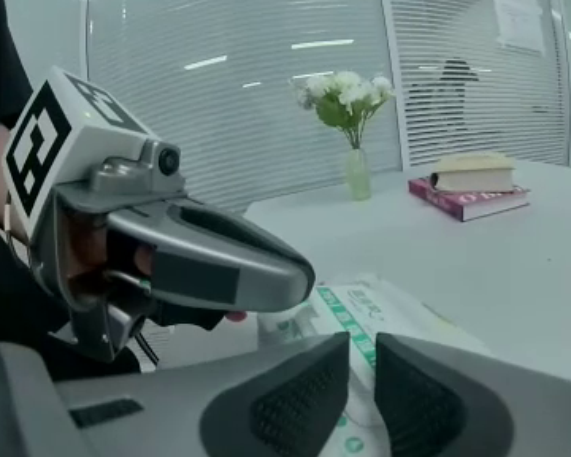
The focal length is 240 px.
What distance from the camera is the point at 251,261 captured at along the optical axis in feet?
0.382

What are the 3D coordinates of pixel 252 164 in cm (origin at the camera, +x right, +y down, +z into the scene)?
(-11.4, -21.4, 82.0)

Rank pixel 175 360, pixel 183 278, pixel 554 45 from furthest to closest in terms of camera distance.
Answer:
1. pixel 554 45
2. pixel 175 360
3. pixel 183 278

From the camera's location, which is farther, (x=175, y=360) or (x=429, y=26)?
(x=429, y=26)

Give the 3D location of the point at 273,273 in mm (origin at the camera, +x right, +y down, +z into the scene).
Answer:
(-6, 22, 117)

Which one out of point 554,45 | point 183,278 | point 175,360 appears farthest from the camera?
point 554,45

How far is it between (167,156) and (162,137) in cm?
78.2

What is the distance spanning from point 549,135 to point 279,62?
131.7 centimetres

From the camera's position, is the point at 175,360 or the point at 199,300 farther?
the point at 175,360

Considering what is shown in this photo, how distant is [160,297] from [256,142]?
0.752 metres

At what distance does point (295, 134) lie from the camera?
2.556 feet

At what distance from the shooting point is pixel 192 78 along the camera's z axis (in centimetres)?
73.6

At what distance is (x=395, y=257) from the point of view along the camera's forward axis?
0.940 feet

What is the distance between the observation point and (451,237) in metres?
0.287

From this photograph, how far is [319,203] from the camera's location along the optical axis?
61.9 cm

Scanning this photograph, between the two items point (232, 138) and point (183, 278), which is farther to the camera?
point (232, 138)

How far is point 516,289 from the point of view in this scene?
159 mm

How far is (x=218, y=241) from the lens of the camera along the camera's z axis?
0.121m

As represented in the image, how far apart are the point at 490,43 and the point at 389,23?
0.472 m

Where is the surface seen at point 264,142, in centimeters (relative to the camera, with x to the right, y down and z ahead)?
(-7.9, -28.5, 79.4)

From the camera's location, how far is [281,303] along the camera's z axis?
0.122 meters

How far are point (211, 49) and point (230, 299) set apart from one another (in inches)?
34.45

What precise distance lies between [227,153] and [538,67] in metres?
1.433
